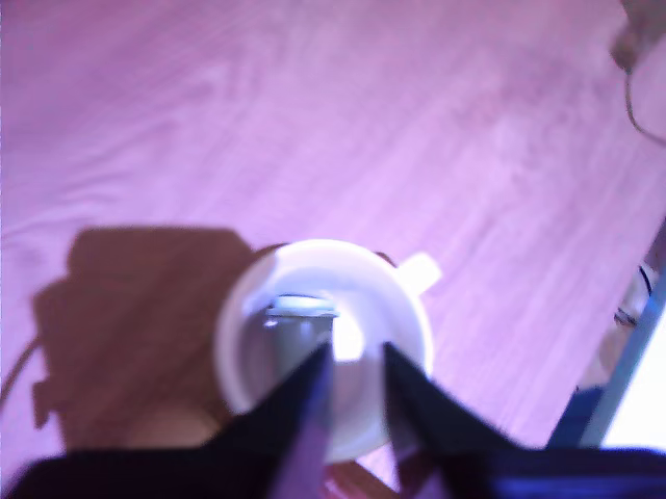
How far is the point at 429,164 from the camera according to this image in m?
0.301

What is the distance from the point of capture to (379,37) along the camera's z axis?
32.3 centimetres

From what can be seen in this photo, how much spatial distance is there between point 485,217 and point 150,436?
0.740 ft

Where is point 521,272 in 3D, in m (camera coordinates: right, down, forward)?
(0.114, 0.012, 0.290)

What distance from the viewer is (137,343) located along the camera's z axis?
239 mm

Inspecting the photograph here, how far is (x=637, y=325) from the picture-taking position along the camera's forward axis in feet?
0.983

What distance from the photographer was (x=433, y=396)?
9.5 centimetres

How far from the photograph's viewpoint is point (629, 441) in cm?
27.2

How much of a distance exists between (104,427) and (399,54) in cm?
28.5

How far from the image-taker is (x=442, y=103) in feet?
1.039

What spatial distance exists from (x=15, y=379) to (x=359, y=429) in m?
0.168

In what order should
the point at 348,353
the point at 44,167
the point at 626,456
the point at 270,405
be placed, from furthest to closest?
1. the point at 44,167
2. the point at 348,353
3. the point at 270,405
4. the point at 626,456

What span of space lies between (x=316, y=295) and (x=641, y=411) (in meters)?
0.212

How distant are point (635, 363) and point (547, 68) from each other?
0.693 ft

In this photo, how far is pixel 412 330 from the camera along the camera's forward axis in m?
0.192

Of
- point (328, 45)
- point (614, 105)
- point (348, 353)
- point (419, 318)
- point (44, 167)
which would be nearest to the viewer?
point (419, 318)

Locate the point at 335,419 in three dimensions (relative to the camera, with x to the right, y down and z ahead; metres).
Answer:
(0.000, 0.069, 0.195)

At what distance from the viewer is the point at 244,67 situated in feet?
0.975

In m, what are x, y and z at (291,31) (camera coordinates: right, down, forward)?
(-0.029, -0.147, 0.311)

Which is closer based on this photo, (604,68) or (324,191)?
(324,191)

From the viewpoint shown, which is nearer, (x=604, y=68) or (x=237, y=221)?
(x=237, y=221)

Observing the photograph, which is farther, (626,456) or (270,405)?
(270,405)

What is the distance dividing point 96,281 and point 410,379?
0.199 metres
